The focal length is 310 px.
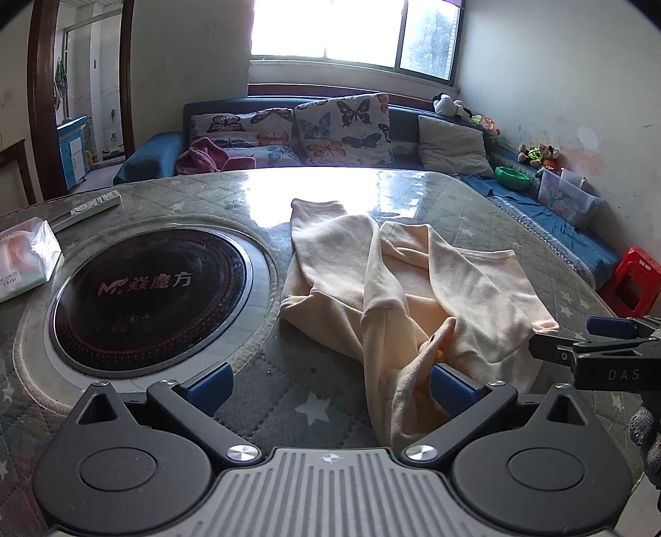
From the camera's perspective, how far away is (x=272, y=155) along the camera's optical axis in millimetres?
1483

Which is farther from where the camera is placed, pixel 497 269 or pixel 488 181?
pixel 488 181

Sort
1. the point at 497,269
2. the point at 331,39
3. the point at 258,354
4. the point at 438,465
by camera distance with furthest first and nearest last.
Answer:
the point at 331,39 → the point at 497,269 → the point at 258,354 → the point at 438,465

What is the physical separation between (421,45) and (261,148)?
6.909ft

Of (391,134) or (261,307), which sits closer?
(261,307)

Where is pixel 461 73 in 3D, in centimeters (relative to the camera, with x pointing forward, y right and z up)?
(226.7, 127.8, 214.7)

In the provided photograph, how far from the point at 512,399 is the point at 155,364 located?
233 mm

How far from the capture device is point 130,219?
0.369 meters

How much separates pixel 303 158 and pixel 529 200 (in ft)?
4.725

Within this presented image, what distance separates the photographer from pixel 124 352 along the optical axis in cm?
20.8

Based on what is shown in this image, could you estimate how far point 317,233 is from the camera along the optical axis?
0.331 meters

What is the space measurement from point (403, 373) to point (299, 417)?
2.92 inches

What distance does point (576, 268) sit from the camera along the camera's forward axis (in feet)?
3.569

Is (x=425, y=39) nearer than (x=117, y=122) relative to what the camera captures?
Yes

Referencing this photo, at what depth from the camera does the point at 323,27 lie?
1889 mm

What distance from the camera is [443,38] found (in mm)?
2098

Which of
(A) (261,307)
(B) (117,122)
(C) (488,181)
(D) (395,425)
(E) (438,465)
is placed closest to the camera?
(E) (438,465)

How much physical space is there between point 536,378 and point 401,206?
0.333 metres

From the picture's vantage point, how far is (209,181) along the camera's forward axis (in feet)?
1.605

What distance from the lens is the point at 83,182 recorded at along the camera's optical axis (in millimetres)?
2238

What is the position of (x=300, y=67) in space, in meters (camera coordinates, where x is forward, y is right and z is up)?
(2.000, -0.259, 1.821)

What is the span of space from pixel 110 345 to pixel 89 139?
398.1cm

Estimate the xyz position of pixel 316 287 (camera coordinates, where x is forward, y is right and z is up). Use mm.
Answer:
(255, -13, 3)
